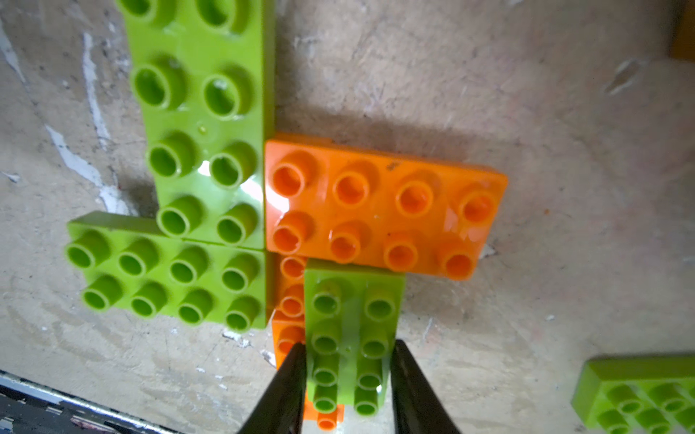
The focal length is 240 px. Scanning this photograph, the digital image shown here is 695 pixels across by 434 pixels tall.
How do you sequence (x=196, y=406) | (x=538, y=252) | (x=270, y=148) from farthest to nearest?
(x=196, y=406), (x=538, y=252), (x=270, y=148)

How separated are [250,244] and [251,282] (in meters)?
0.014

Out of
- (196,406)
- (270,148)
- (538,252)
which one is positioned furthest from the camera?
(196,406)

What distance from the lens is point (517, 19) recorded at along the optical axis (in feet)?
0.216

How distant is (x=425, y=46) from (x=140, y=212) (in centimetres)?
11.5

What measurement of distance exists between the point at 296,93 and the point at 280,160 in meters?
0.025

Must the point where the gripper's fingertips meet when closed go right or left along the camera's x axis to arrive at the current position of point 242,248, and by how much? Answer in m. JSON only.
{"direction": "left", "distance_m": 0.033}

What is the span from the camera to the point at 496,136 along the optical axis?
0.077m

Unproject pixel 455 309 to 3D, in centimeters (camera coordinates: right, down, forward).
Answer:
(4.7, 3.7, 10.5)

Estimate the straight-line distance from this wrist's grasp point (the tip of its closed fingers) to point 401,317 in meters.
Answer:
0.029

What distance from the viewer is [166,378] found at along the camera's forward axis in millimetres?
136

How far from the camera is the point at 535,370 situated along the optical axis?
11.6cm

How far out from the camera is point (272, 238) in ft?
0.232

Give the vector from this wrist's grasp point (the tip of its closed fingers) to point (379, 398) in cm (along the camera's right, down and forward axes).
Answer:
(1.3, 1.6, 0.1)

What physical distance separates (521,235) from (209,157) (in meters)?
0.106

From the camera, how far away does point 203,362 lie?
0.128 meters

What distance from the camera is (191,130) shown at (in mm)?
63

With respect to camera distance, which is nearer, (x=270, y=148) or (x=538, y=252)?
(x=270, y=148)

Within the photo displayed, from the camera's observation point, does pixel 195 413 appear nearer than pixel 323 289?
No

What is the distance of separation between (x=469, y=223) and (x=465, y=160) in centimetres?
2.6

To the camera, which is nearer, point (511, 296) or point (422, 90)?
point (422, 90)

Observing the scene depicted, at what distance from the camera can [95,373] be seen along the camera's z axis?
13.8cm

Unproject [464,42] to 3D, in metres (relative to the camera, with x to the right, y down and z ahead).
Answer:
(0.033, -0.046, 0.068)

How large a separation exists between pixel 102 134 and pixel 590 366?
0.215 m

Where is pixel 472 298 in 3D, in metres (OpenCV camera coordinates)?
(0.053, 0.032, 0.102)

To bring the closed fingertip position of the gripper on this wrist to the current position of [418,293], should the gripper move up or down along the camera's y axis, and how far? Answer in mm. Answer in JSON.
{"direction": "up", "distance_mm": 21}

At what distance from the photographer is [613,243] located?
0.089 m
